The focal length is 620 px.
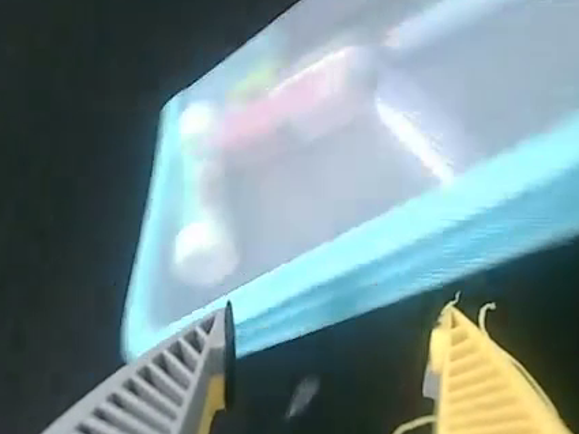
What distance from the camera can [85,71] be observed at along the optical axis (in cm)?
33.4

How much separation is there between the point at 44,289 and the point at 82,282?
0.02m

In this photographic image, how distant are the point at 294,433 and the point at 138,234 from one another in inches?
4.41

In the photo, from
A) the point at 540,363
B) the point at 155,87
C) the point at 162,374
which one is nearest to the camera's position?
the point at 162,374

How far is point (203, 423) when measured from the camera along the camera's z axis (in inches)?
4.26

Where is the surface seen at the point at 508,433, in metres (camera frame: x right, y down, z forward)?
(0.032, 0.032, 0.091)

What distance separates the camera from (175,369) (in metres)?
0.11

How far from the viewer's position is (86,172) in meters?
0.30

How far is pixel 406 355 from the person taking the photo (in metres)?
0.23

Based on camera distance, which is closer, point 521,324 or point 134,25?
point 521,324

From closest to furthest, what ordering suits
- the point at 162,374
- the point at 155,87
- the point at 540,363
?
the point at 162,374, the point at 540,363, the point at 155,87

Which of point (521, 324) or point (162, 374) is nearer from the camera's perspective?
point (162, 374)

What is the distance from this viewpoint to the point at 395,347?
0.755ft

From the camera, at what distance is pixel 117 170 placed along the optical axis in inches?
11.68

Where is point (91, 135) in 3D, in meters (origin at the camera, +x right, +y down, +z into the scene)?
(-0.098, -0.040, 0.311)

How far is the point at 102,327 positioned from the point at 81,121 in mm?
114

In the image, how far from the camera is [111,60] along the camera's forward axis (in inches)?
13.13

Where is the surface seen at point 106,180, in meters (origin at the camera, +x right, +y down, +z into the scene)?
(-0.086, -0.017, 0.295)

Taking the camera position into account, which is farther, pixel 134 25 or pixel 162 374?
pixel 134 25

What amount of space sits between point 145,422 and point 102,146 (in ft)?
0.76

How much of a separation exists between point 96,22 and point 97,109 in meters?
0.06

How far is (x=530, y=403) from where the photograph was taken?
0.313 ft

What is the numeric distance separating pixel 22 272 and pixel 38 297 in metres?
0.02
